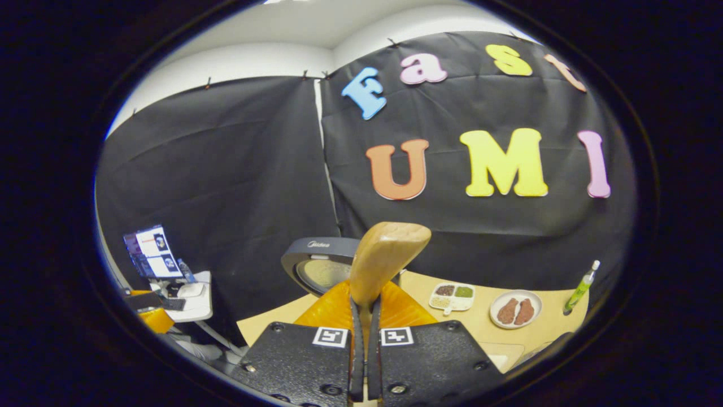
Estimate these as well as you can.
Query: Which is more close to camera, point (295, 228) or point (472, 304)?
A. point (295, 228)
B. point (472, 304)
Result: B
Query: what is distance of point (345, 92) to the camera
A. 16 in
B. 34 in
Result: B
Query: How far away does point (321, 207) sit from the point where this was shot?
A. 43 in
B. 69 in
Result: A
